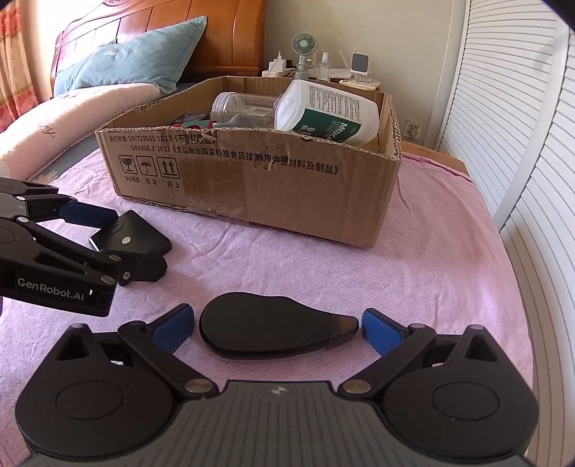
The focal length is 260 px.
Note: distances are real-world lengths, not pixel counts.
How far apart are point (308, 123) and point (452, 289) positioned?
177 millimetres

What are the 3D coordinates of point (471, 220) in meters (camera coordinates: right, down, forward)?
(0.198, -0.027, 0.221)

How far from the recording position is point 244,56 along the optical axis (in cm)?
90.3

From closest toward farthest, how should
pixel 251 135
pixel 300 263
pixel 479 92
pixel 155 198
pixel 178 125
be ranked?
pixel 251 135 < pixel 300 263 < pixel 155 198 < pixel 178 125 < pixel 479 92

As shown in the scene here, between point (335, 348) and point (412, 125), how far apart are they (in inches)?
50.96

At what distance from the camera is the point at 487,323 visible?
5.60 inches

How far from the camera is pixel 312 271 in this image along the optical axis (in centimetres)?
17.9

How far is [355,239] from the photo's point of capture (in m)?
0.184

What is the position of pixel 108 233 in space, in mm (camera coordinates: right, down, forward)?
(-141, -11, 190)

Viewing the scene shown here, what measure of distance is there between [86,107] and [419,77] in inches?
51.21

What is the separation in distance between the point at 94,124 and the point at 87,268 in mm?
787

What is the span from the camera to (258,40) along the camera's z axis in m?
0.857

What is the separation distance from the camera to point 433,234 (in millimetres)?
211

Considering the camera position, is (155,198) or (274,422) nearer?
(274,422)

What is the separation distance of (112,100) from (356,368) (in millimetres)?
931

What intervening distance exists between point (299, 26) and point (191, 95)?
1004 mm

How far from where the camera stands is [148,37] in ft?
2.561

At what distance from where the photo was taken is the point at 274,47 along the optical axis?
982mm

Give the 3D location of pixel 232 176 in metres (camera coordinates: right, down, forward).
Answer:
(-0.032, -0.049, 0.180)

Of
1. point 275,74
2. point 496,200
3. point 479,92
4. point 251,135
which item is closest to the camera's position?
point 251,135

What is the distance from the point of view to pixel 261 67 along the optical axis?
955 mm

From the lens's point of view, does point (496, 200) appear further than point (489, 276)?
Yes

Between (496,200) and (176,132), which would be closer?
(176,132)
